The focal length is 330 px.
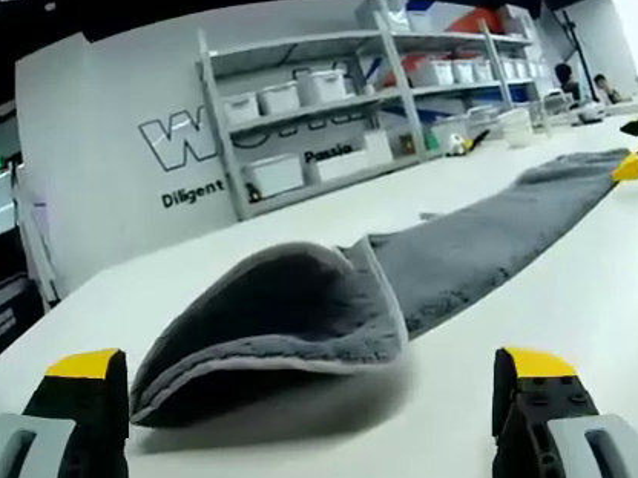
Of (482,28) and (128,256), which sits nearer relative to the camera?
(128,256)

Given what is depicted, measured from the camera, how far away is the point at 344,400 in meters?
0.155

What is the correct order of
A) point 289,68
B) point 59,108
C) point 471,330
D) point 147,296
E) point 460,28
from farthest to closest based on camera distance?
point 460,28, point 289,68, point 59,108, point 147,296, point 471,330

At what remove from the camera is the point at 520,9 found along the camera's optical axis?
3377 millimetres

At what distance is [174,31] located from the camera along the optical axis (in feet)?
7.441

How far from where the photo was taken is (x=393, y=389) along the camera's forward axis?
153 millimetres

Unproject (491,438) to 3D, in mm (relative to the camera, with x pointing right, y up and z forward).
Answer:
(69, -82, 99)

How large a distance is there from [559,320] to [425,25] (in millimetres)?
3342

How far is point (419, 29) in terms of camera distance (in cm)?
254.4

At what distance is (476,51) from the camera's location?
334.6 centimetres

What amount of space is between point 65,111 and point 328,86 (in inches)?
85.48

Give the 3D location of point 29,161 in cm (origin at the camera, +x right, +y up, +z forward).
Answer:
(-229.7, 55.3, 177.1)

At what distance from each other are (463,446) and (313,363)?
76 mm

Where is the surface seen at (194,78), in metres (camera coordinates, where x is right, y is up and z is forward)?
(-1.069, 1.355, 2.399)

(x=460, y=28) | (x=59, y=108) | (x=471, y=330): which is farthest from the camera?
(x=460, y=28)

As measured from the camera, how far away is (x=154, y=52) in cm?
222.7

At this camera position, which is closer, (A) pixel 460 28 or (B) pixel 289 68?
(B) pixel 289 68

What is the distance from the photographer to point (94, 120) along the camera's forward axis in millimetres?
2055

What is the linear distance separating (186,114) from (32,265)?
174.2cm

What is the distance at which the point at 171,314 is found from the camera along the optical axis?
1.156ft

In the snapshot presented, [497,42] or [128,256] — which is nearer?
[128,256]

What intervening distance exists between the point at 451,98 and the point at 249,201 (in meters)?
2.736

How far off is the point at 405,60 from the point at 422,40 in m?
0.488
